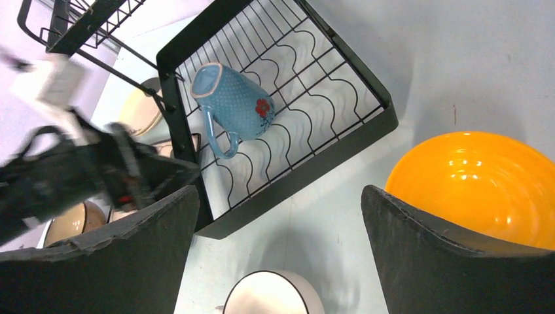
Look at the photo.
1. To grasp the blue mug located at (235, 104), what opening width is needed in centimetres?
8.4 centimeters.
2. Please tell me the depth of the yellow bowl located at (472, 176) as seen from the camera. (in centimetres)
23.5 centimeters.
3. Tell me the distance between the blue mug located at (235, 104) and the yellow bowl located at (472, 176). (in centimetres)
26.3 centimeters.
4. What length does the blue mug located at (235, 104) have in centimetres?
11.8 centimeters.
